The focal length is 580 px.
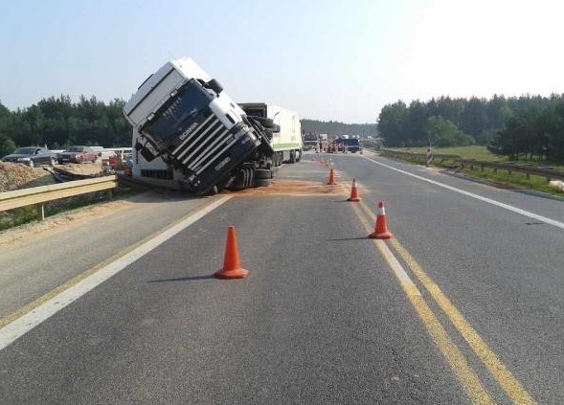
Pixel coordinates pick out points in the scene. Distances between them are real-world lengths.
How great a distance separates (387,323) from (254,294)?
1.64 m

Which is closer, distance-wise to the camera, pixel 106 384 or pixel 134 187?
pixel 106 384

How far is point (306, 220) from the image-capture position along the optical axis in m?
12.5

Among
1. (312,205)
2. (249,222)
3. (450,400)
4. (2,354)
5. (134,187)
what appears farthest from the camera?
(134,187)

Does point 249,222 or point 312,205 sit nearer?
point 249,222

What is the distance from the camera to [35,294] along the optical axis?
21.3ft

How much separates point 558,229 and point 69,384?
10.1 m

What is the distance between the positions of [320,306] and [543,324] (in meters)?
2.10

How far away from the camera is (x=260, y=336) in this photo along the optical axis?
4.99 m

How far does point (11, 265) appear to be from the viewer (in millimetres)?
8113

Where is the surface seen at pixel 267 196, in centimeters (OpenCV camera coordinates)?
(-45, -18, 1814)

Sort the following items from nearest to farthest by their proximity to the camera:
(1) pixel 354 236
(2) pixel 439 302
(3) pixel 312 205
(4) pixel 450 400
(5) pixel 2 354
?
(4) pixel 450 400
(5) pixel 2 354
(2) pixel 439 302
(1) pixel 354 236
(3) pixel 312 205

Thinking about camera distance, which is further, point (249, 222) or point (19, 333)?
point (249, 222)

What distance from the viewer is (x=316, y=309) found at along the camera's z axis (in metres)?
5.77

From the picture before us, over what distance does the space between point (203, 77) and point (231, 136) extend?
2252mm

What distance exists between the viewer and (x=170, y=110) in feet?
54.1

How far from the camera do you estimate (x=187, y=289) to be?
658 centimetres

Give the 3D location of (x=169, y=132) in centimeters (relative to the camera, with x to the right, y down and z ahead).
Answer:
(-327, -202, 1662)

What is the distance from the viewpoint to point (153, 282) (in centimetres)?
691

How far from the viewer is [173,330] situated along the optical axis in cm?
516

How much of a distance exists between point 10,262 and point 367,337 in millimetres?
5754

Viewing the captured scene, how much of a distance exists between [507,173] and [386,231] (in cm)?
2204

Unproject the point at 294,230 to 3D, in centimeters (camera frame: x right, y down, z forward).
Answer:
(24, 53, 1107)
